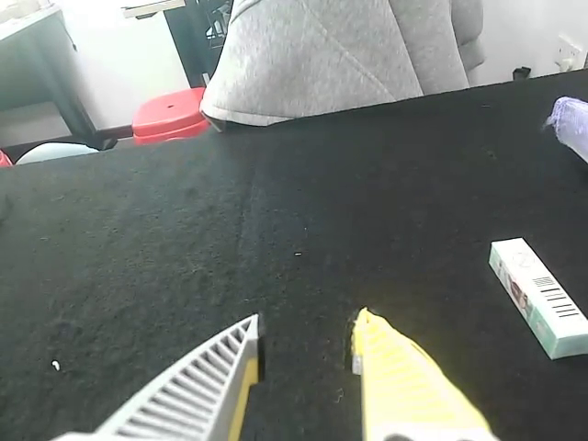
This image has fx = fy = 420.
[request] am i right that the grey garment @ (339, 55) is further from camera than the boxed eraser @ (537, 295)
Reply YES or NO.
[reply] YES
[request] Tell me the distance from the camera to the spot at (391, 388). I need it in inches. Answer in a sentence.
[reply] The spot at (391, 388) sits 3.5 in from the camera.
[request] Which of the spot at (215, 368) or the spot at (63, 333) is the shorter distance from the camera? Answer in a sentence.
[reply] Of the spot at (215, 368) and the spot at (63, 333), nearest the camera position is the spot at (215, 368).
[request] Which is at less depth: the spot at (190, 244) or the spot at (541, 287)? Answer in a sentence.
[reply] Weighing the spot at (190, 244) against the spot at (541, 287) for camera distance, the nearer is the spot at (541, 287).
